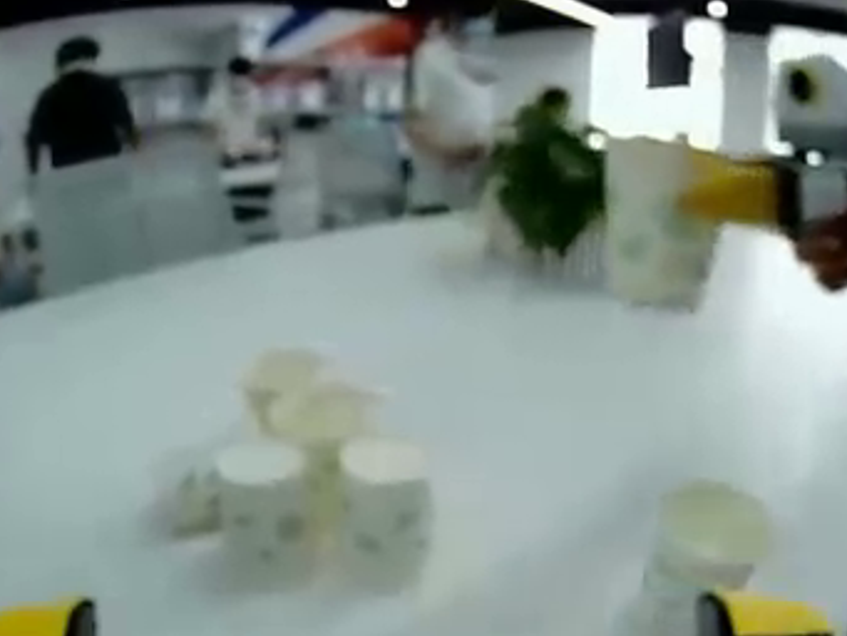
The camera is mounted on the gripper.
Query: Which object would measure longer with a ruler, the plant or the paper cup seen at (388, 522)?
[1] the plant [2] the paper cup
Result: [1] the plant
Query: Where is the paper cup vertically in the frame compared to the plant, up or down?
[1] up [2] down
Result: [2] down
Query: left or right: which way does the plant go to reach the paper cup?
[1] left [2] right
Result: [1] left
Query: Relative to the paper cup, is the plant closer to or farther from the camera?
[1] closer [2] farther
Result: [2] farther
